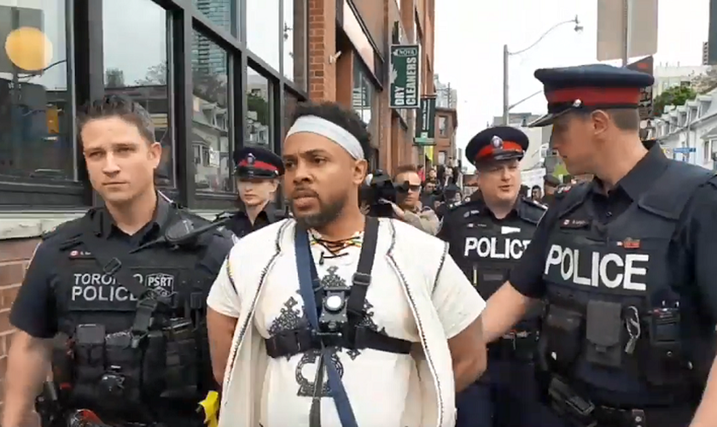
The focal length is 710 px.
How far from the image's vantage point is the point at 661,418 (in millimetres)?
2447

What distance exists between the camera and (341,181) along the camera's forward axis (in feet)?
7.45

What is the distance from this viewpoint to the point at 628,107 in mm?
2666

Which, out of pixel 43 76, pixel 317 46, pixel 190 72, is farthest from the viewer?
pixel 317 46

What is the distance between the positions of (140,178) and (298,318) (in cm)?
93

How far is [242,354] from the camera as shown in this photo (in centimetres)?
219

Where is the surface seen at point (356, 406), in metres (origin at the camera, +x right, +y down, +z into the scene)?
(-0.01, 0.57, 2.09)

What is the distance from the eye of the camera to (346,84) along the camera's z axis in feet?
44.1

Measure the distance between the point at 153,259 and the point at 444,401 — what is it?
1229 millimetres

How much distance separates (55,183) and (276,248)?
217 centimetres

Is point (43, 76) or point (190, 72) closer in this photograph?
point (43, 76)

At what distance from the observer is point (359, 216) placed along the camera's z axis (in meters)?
2.36

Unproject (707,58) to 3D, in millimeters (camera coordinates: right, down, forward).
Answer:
(1989, -884, 4039)

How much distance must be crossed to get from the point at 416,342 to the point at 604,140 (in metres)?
1.10

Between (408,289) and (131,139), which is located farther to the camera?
(131,139)

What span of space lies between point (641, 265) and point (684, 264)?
0.13 meters

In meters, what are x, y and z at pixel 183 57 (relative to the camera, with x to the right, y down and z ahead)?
(-1.38, -1.23, 5.60)

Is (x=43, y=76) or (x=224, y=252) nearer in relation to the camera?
(x=224, y=252)

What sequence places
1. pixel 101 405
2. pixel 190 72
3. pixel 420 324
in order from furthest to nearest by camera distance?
pixel 190 72, pixel 101 405, pixel 420 324

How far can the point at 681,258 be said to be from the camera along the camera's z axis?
2402mm

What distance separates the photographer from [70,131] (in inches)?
160

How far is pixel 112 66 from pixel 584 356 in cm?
352

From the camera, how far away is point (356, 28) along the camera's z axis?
45.7 ft
